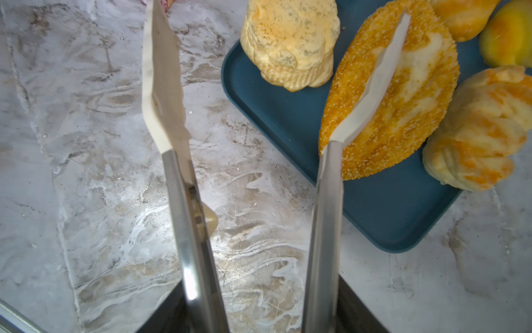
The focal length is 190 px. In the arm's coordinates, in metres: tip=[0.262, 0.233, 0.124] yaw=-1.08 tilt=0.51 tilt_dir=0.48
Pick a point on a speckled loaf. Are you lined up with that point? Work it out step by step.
Speckled loaf: pixel (403, 115)
Going straight down, the gripper lands at: (259, 219)
Gap right in the image ~ 0.109 m
Gap up in the image ~ 0.088 m
Image right, in the arm's axes = (cos(yaw), sin(yaw)) = (cos(-1.08), sin(-1.08)) = (0.471, -0.882)
Image up, in the arm's axes = (-sin(yaw), cos(yaw)) = (0.882, 0.471)
Move = gap right * image right + gap up * image up = 0.109 * (0.471, -0.882) + 0.088 * (0.882, 0.471) = (0.129, -0.055) m
New position = tip + move = (0.262, 0.233) + (0.129, -0.055) = (0.391, 0.178) m
Length of the move = sqrt(0.129**2 + (-0.055)**2) = 0.140 m
Lined up (within 0.02 m)? 0.140 >= 0.02, so no
